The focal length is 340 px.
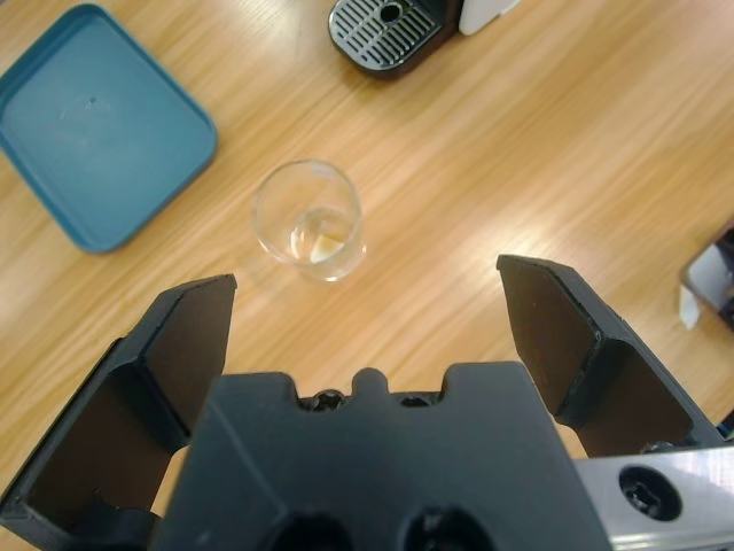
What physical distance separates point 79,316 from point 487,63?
1.430 feet

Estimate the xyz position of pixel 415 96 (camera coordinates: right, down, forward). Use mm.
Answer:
(37, -181, 307)

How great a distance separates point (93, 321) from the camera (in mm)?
307

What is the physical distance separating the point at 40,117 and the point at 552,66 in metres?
0.49

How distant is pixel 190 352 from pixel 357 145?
10.50 inches

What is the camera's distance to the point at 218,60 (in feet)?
1.06

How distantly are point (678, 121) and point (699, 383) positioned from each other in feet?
0.74

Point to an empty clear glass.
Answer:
(311, 218)

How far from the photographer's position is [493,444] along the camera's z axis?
0.05 m

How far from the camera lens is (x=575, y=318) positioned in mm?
81

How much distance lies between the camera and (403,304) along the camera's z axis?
0.29m

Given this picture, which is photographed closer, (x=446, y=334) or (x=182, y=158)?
(x=446, y=334)

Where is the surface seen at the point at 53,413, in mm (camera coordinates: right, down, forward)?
(-291, 105, 302)

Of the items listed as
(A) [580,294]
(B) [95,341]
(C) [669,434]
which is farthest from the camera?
(B) [95,341]

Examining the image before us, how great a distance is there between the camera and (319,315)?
296mm

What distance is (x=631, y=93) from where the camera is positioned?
0.29m

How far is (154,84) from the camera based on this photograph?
1.054 ft

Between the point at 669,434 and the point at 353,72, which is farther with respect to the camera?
the point at 353,72
